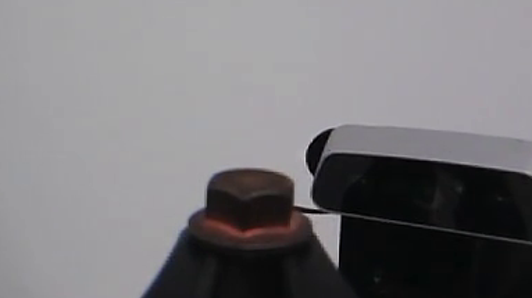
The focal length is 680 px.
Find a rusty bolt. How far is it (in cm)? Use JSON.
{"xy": [247, 203], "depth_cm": 10.6}
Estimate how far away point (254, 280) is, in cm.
10.2
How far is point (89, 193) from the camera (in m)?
0.696
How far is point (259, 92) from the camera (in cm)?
64.1
